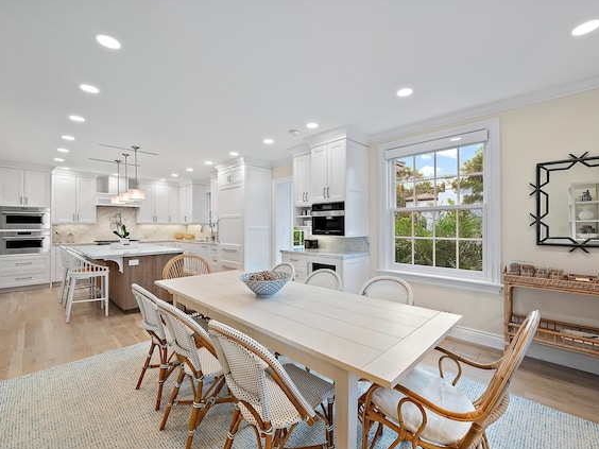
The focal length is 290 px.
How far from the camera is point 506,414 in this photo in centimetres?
196

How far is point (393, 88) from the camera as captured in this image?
263 centimetres

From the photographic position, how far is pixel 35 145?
4.57m

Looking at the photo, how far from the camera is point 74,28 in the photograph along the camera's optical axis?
185 cm

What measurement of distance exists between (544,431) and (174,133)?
4.60 m

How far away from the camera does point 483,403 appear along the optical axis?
108 cm

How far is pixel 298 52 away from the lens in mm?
2106

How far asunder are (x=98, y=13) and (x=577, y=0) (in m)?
2.70

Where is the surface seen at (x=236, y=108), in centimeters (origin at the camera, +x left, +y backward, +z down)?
(67, -313, -124)

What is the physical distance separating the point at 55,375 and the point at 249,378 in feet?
7.71

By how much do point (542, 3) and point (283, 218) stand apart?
445 cm

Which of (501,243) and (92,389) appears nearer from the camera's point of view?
(92,389)

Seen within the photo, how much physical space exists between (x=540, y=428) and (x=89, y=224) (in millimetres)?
8450

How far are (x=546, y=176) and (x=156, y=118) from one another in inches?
160

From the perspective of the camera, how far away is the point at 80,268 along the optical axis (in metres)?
4.37

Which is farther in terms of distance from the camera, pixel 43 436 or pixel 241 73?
pixel 241 73

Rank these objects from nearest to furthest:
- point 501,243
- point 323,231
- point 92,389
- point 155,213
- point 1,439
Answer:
point 1,439, point 92,389, point 501,243, point 323,231, point 155,213

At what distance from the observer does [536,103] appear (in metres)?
2.73

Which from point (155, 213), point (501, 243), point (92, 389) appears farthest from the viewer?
point (155, 213)

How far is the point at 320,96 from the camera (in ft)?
9.18

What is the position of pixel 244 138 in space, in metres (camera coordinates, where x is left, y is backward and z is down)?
(0.78, -4.18, -1.23)

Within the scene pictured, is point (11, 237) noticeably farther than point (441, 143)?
Yes

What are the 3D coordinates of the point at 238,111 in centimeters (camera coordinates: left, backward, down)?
(67, -321, -123)
